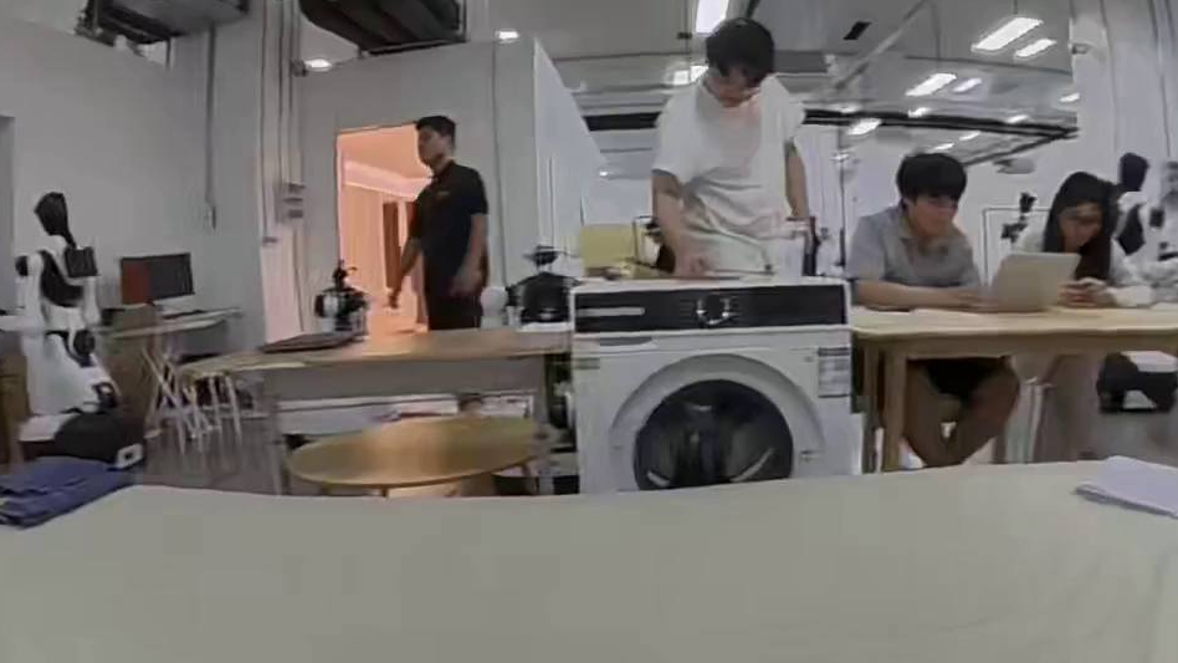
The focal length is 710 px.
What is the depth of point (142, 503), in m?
0.958
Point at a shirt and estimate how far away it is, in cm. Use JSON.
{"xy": [727, 153], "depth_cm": 190.2}
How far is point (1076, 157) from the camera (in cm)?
580.6
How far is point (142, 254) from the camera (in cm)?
481.5
